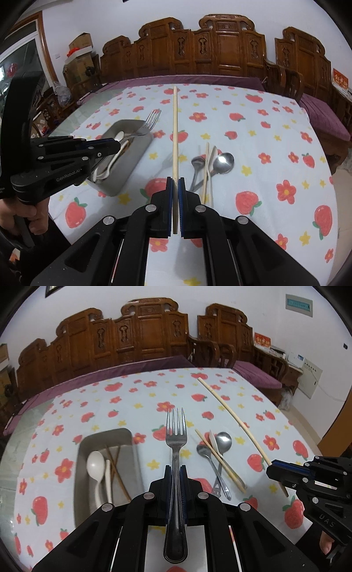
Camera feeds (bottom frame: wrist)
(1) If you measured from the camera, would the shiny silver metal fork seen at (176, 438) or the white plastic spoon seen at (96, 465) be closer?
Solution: the shiny silver metal fork
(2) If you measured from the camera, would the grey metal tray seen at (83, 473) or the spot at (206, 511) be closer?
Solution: the spot at (206, 511)
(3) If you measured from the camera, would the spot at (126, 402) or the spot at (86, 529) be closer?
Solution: the spot at (86, 529)
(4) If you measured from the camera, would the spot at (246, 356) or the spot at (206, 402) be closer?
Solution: the spot at (206, 402)
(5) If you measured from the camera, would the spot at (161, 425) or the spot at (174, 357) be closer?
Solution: the spot at (161, 425)
